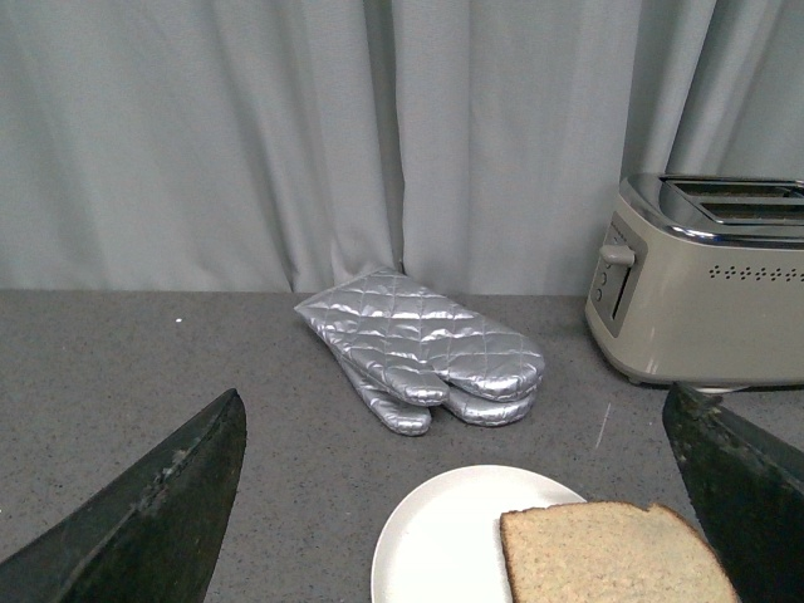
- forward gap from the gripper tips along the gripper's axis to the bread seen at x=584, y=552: 14.2 cm
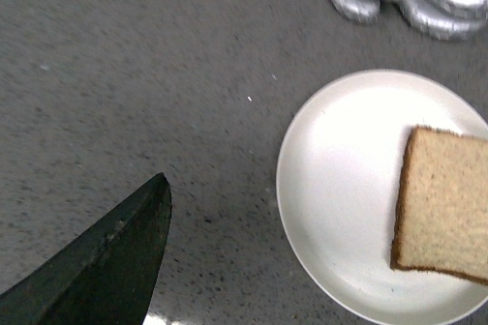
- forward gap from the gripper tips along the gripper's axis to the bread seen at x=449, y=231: 11.7 cm
